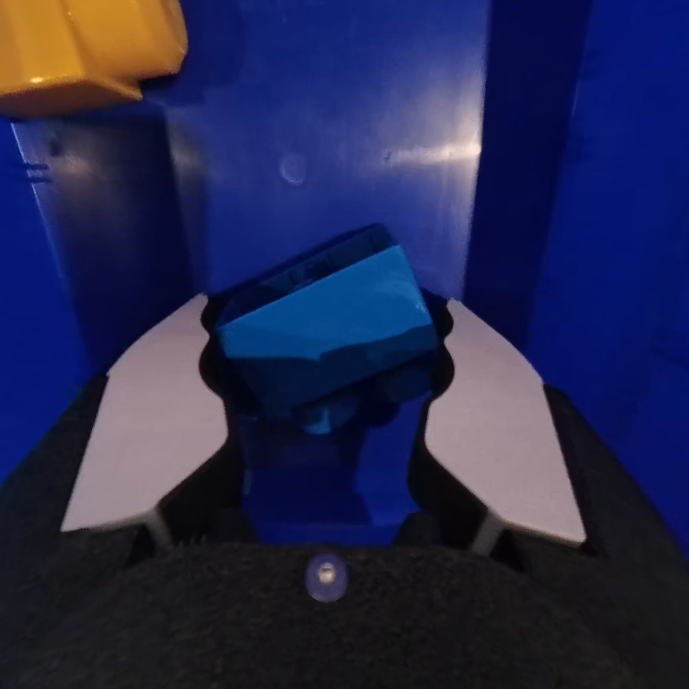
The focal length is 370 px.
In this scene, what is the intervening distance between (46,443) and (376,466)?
14.1 cm

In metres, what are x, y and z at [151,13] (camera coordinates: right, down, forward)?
(-0.047, -0.080, 0.082)

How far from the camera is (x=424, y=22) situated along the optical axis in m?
0.106

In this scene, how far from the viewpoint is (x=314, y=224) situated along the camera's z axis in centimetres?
13.1

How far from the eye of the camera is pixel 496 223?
133 millimetres

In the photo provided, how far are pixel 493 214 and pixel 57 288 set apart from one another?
0.535 feet

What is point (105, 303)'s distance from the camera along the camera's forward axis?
0.456 feet

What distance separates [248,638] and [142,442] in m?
0.041

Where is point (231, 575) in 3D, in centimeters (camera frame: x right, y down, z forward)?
(-1.5, 3.1, 5.0)

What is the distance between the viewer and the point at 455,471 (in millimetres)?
70

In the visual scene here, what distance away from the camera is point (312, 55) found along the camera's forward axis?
10.8cm

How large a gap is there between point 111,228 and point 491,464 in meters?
0.141

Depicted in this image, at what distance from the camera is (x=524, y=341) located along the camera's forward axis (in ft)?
0.510

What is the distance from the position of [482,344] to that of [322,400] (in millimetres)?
54

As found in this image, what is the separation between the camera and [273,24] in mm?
104

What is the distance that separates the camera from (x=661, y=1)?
8.7cm

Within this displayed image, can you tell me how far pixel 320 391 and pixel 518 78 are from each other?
118 millimetres

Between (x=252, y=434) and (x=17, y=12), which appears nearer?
(x=17, y=12)

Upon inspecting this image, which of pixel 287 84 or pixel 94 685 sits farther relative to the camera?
pixel 287 84

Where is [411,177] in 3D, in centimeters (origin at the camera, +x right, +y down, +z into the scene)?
(2.3, -5.8, 12.4)

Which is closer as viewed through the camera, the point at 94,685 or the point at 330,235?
the point at 94,685

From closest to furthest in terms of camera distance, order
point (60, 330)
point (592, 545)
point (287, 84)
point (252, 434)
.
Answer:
point (592, 545) < point (287, 84) < point (60, 330) < point (252, 434)

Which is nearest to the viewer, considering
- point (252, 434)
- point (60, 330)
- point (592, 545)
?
point (592, 545)
